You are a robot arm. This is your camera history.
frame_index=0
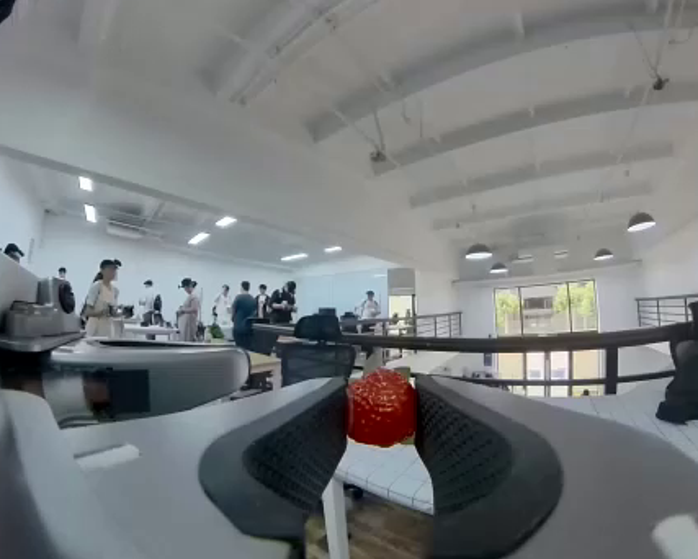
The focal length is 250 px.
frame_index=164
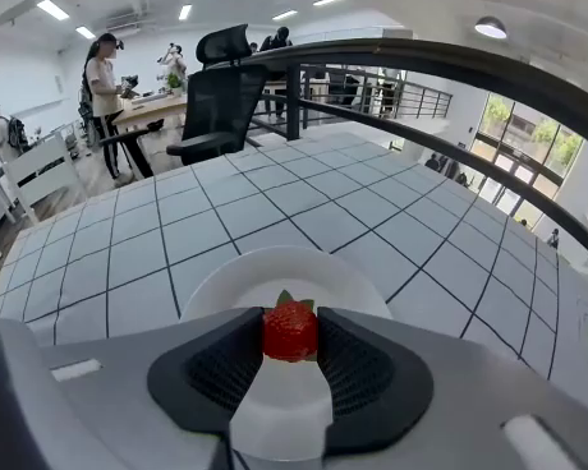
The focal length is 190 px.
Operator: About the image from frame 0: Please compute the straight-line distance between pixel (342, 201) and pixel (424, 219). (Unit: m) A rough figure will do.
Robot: Approx. 3.0 meters.
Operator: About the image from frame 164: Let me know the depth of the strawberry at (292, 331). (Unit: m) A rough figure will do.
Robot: Approx. 0.1 meters.
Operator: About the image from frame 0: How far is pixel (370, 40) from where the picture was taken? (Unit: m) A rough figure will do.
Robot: Approx. 1.8 meters.
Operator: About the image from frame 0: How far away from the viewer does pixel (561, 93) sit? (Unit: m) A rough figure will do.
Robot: Approx. 1.9 meters.
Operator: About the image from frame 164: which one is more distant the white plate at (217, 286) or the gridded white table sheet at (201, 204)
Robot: The gridded white table sheet.
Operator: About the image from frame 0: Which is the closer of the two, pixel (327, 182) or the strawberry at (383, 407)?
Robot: The strawberry at (383, 407).
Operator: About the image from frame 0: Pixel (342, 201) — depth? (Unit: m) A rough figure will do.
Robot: Approx. 3.8 meters.
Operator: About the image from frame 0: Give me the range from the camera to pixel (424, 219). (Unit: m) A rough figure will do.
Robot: Approx. 6.0 meters.
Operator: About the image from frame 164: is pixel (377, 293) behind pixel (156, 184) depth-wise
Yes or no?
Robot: No.
